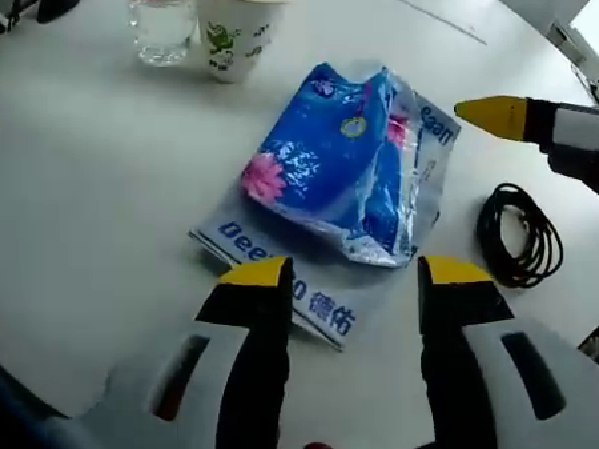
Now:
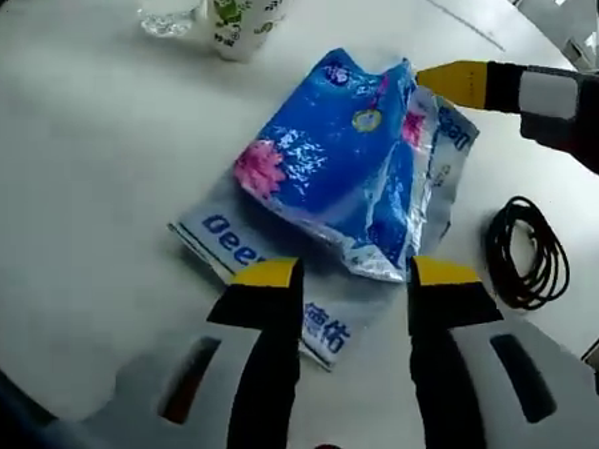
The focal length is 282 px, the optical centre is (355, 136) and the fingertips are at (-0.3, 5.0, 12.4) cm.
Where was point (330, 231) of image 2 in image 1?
[328, 226]
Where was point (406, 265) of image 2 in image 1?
[403, 255]
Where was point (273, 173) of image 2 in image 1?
[275, 181]
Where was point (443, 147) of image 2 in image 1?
[428, 143]
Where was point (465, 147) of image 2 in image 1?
[448, 142]
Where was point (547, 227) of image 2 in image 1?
[538, 209]
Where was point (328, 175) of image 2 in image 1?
[323, 178]
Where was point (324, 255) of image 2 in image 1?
[324, 246]
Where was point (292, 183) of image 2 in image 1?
[292, 188]
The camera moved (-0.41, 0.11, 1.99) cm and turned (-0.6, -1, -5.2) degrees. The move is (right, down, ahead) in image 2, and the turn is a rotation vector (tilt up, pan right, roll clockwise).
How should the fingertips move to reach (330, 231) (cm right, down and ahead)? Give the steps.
Same point in image 1: (328, 226)
Lens distortion: too large to triangulate
Depth ≈ 11.3 cm
Right of the camera ≈ -1.0 cm
Down from the camera ≈ 4.0 cm
Offset = (right, down, depth) - fingertips = (-1.0, 4.0, 11.3) - (-0.3, 5.0, 12.4) = (-0.7, -1.0, -1.1) cm
Would closing now pinch that exact spot? maybe
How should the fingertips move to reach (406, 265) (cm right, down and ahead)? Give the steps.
Same point in image 1: (403, 255)
Lens distortion: too large to triangulate
Depth ≈ 14.5 cm
Right of the camera ≈ 2.9 cm
Down from the camera ≈ 7.3 cm
Offset = (right, down, depth) - fingertips = (2.9, 7.3, 14.5) - (-0.3, 5.0, 12.4) = (3.2, 2.3, 2.1) cm
Would closing now pinch that exact spot? no
